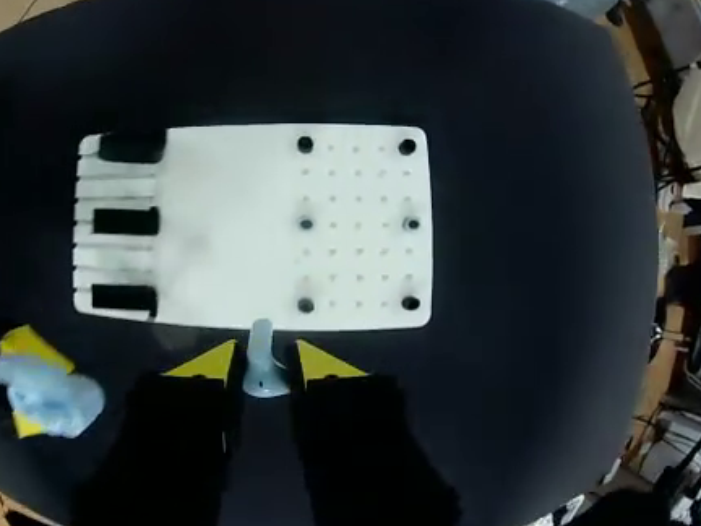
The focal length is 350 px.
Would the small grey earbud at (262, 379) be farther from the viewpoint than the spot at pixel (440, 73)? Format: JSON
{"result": false}
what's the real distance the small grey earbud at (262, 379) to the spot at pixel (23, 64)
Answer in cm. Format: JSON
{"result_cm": 42.4}
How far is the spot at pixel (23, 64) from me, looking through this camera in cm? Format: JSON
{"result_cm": 19.8}
